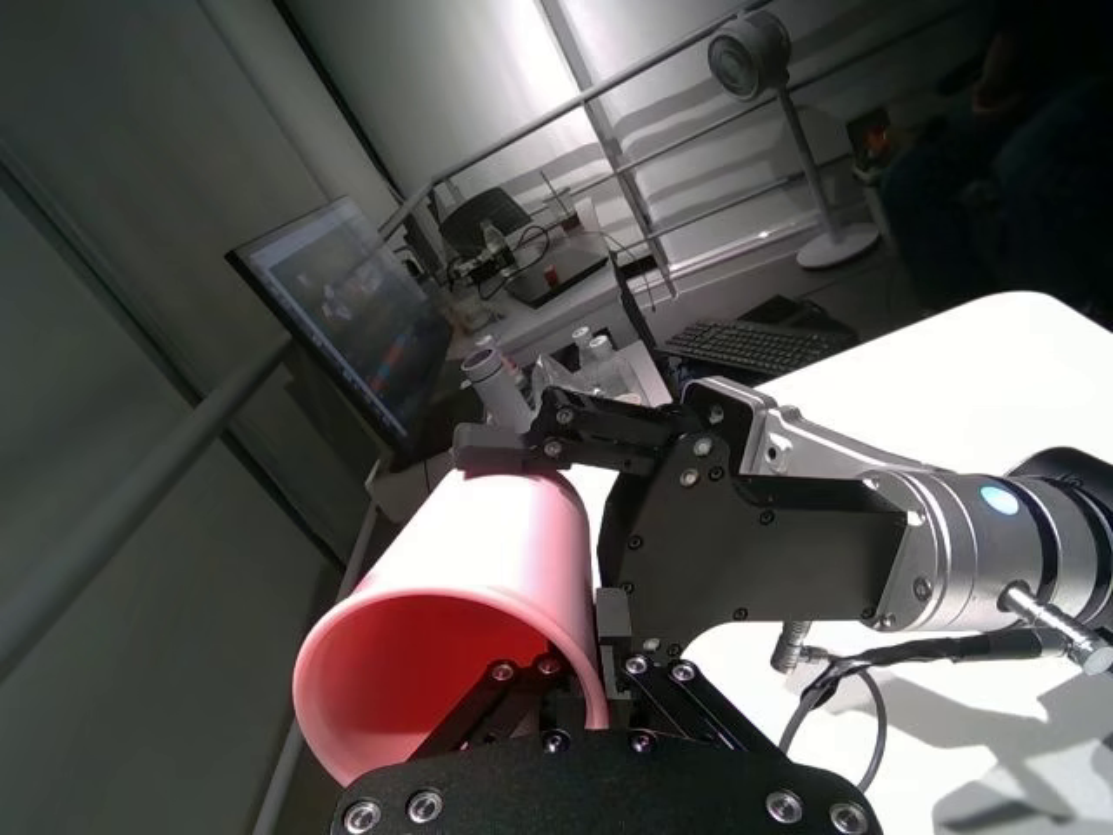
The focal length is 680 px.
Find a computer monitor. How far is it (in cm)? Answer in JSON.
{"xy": [339, 333], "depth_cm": 101.5}
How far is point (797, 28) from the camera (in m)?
2.644
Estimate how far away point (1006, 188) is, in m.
1.486
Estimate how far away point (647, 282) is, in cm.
335.7
